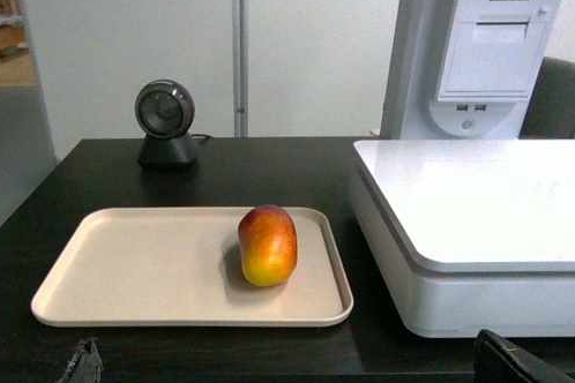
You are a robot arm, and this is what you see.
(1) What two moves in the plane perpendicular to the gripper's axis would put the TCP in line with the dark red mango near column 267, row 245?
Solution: You'd move 1.7 cm to the right and 15.9 cm down.
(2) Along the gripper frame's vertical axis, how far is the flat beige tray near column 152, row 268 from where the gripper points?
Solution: You'd move 20.8 cm down.
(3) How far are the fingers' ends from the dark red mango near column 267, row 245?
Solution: Looks like 34.6 cm.
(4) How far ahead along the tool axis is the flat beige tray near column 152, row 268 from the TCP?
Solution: 34.1 cm in the pointing direction.
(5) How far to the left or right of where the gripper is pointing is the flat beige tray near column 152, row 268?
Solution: Should be 10.2 cm to the left.
